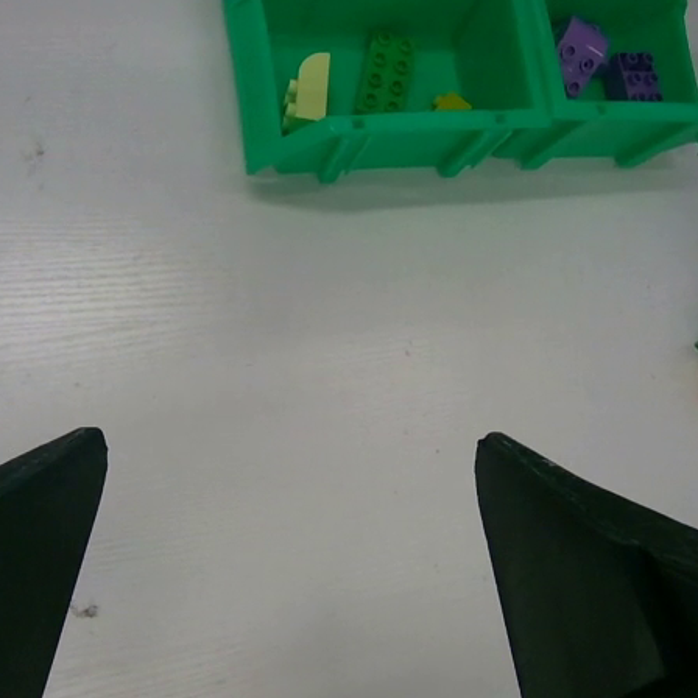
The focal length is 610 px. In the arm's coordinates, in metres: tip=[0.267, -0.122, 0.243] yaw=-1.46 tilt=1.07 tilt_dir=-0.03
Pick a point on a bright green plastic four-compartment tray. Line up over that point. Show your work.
Bright green plastic four-compartment tray: at (486, 49)
Where the gripper would land: (205, 464)
Offset right in the picture ~ 0.173 m
Offset up in the picture ~ 0.274 m
Picture right, in the arm's axes = (cos(yaw), sin(yaw)) = (cos(-1.46), sin(-1.46)) = (0.111, -0.994)
Picture up, in the arm's axes = (-sin(yaw), cos(yaw)) = (0.994, 0.111)
Move = offset right * picture right + offset up * picture up = 0.173 * (0.111, -0.994) + 0.274 * (0.994, 0.111) = (0.292, -0.142) m
Target = tip + move = (0.267, -0.122) + (0.292, -0.142) = (0.559, -0.264) m
Length of the move = sqrt(0.292**2 + (-0.142)**2) = 0.325 m
Lined up already (within 0.02 m)? 0.325 >= 0.02, so no
